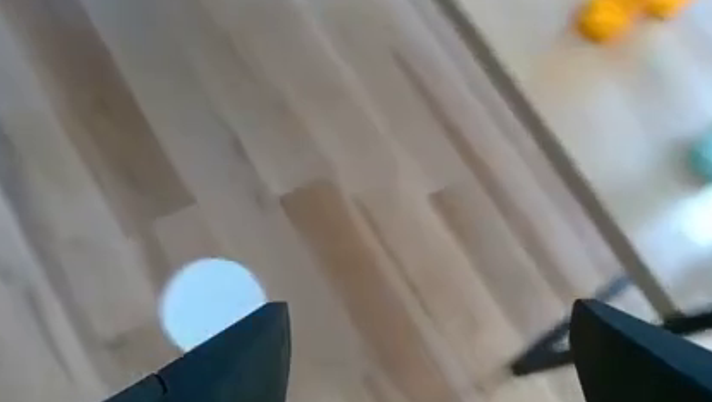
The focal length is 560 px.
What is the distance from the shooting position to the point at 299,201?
354 millimetres

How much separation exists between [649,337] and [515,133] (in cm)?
35.6

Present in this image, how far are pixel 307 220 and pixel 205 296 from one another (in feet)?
0.353

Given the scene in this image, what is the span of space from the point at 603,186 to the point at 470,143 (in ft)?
0.587

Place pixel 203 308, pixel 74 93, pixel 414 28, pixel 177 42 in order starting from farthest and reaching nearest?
pixel 414 28 → pixel 177 42 → pixel 74 93 → pixel 203 308

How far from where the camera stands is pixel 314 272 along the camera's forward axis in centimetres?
33.8

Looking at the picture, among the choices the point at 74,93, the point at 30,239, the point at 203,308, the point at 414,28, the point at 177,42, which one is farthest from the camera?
the point at 414,28

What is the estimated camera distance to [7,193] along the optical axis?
0.311 metres

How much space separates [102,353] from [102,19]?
0.211 meters

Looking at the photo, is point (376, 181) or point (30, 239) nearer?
point (30, 239)

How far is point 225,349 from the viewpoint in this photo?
8.3 cm

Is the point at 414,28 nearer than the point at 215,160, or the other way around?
the point at 215,160

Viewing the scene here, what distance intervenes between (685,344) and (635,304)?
13.77 inches

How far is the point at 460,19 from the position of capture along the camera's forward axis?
25.6cm

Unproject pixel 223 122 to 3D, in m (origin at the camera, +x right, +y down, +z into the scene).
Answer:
(-0.084, -0.049, 0.362)

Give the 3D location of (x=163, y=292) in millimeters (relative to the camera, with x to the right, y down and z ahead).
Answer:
(-106, 51, 310)

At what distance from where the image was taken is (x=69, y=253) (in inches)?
12.06

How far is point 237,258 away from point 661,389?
0.915ft

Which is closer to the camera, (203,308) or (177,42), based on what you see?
(203,308)

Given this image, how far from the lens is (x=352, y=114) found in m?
0.390

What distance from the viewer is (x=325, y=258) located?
343 mm

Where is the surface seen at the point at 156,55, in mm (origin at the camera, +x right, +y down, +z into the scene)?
(-127, -93, 368)

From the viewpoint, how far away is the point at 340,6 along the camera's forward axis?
425 mm
